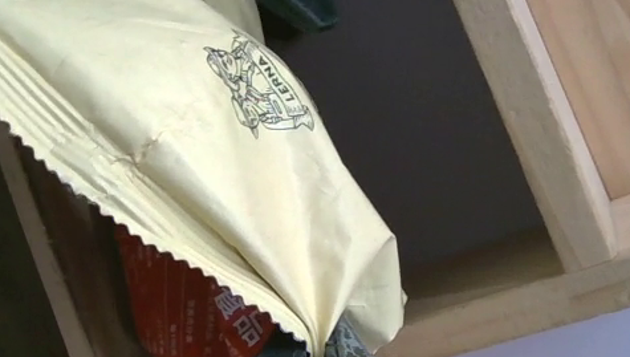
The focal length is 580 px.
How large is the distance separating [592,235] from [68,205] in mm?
224

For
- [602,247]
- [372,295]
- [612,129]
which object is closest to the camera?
[372,295]

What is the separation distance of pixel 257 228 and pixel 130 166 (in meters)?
0.026

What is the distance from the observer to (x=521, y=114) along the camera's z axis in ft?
0.561

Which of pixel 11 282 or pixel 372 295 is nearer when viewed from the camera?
pixel 372 295

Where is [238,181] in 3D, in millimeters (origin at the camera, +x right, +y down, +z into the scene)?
(-15, 1, 116)

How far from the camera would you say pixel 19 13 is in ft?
0.366

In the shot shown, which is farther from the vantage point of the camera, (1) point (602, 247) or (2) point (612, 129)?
(2) point (612, 129)

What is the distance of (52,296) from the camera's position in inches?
10.14

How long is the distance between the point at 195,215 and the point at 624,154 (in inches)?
11.46

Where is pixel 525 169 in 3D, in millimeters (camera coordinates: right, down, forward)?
(63, -3, 172)

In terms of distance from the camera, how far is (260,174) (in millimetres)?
121

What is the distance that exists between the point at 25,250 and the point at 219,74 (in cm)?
43.5

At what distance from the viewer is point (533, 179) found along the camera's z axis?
170 mm

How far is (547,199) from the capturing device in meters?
0.169

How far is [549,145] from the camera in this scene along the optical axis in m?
0.167

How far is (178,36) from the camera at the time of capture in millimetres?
127
